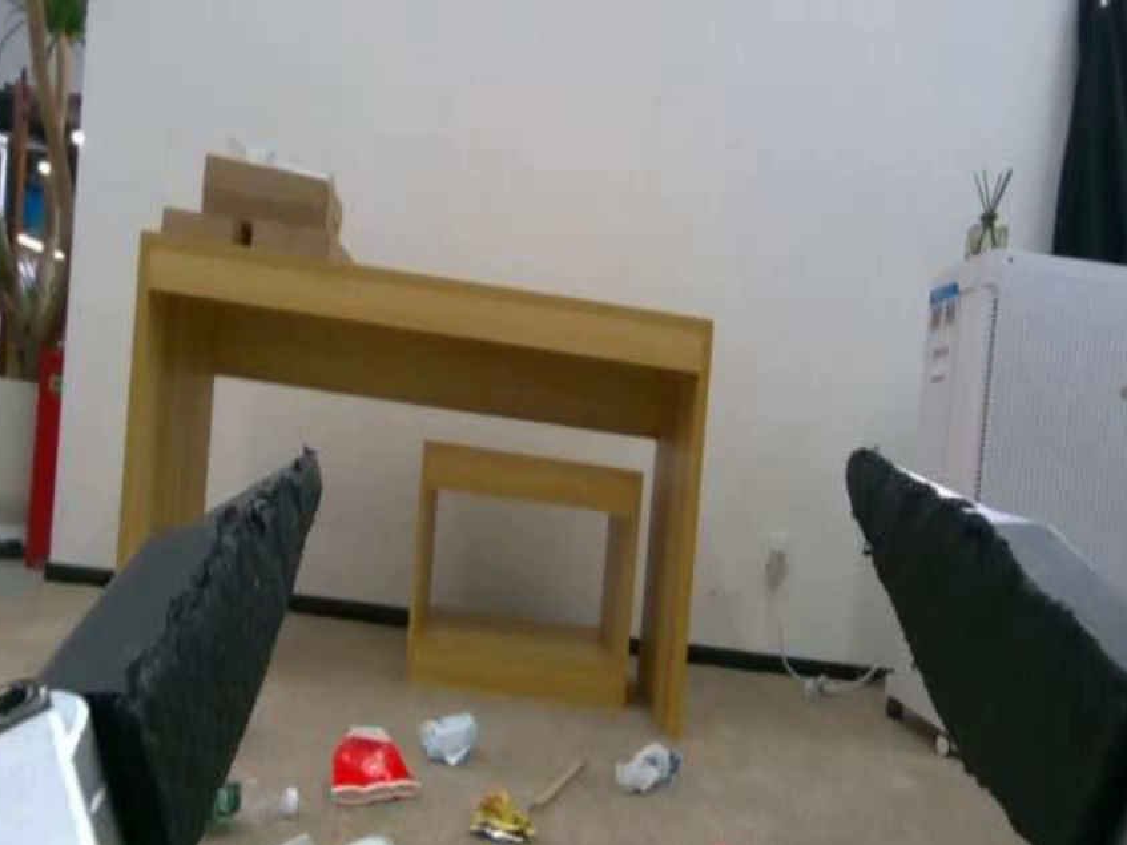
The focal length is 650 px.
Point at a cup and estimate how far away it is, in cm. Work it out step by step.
Pixel: (371, 767)
Edges: (330, 765), (405, 765)
Size in the image = 405 - 330 = 75 px
Real size ≈ 13.0 cm
Distance from the camera = focal length × real size / size in the image = 650 × 13.0 / 75 = 112.7 cm
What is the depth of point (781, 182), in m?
2.184
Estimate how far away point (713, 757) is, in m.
1.472
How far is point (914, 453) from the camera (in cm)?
222.9
